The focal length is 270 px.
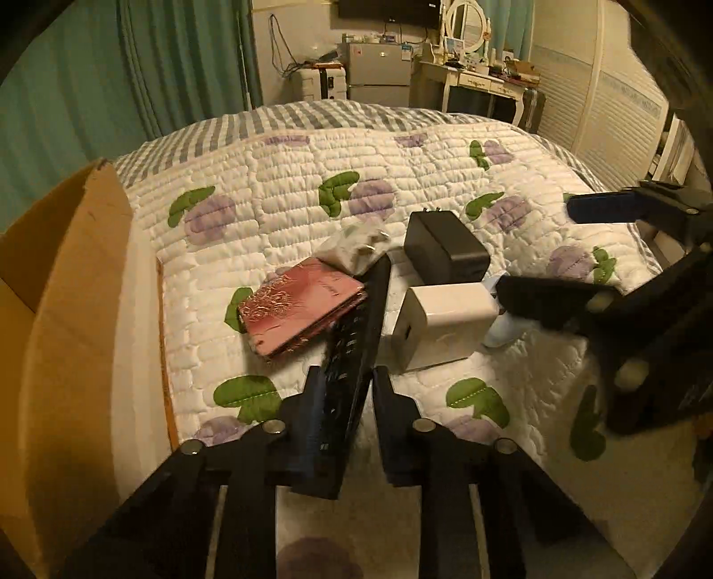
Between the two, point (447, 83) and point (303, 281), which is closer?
point (303, 281)

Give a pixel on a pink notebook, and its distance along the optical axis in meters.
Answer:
(298, 307), 0.159 meters

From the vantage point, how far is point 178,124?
4.671 ft

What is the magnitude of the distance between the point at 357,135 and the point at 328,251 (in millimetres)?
159

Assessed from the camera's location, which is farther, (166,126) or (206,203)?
(166,126)

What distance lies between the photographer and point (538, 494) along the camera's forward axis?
0.04 meters

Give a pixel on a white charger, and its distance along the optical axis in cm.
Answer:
(440,324), 13.4 cm

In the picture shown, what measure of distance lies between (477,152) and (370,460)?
0.34 m

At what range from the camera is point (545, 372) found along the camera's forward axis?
0.15m

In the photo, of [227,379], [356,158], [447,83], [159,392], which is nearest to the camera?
[159,392]

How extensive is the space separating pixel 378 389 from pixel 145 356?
120mm

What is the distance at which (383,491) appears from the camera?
0.12 metres

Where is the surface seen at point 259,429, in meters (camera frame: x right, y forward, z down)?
(-0.027, 0.076, 0.039)

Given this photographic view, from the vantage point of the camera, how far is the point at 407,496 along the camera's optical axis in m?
0.12

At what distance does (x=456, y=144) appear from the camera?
0.865ft

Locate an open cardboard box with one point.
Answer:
[62, 285]

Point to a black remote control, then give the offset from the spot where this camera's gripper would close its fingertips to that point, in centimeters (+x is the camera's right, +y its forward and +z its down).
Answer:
[356, 329], offset (0.6, 1.8, -2.2)

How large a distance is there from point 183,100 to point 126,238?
6.891ft

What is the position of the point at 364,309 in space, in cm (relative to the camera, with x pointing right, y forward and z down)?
(1.1, 15.7, 0.3)

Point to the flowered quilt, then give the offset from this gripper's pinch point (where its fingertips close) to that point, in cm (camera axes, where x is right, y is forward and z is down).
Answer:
[311, 177], offset (-3.0, 9.3, -14.8)

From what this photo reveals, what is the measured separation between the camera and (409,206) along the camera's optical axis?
9.73 inches

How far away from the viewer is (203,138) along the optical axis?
26.0cm

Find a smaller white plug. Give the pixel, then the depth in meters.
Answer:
(351, 247), 0.176 meters
